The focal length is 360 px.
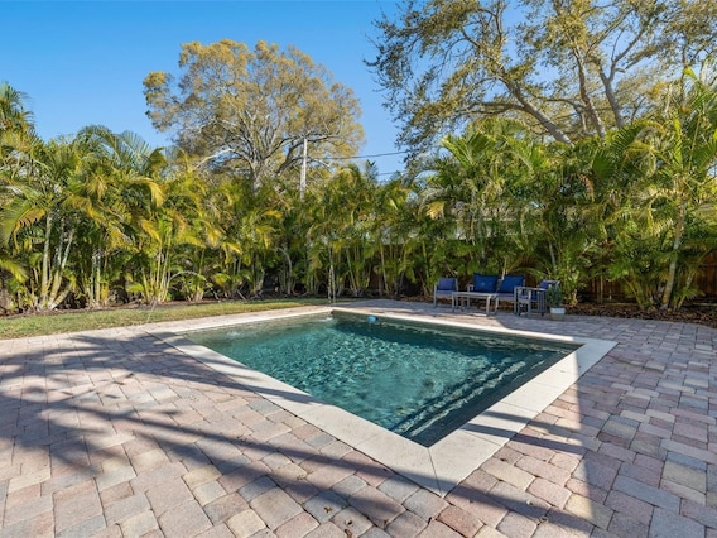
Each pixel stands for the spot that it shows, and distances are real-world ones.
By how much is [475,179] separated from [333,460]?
823 centimetres

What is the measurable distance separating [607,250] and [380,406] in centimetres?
715

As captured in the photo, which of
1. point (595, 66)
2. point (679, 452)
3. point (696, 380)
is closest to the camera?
point (679, 452)

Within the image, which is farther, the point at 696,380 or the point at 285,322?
the point at 285,322

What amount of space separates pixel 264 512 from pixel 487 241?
893cm

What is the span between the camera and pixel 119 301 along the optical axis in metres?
10.6

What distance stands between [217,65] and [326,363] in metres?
20.8

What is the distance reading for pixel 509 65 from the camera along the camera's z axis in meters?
13.2

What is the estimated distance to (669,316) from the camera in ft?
23.5

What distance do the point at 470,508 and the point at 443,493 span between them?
16cm

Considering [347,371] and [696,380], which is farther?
[347,371]

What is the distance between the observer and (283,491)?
2.02 meters

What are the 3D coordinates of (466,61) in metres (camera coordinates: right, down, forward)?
(4.09, -7.82, 13.36)

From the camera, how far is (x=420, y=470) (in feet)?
7.02

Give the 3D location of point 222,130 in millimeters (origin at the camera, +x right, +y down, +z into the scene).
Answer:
(-8036, -8250, 21861)

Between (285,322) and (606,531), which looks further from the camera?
(285,322)

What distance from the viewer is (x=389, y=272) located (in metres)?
11.9

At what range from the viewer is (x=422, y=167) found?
34.0ft

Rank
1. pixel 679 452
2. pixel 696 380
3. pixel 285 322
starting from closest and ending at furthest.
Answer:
pixel 679 452 < pixel 696 380 < pixel 285 322

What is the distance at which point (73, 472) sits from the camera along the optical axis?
230 centimetres

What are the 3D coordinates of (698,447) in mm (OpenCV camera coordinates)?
(2270, 1190, 2291)

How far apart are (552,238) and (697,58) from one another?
33.4ft

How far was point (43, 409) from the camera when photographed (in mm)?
3272
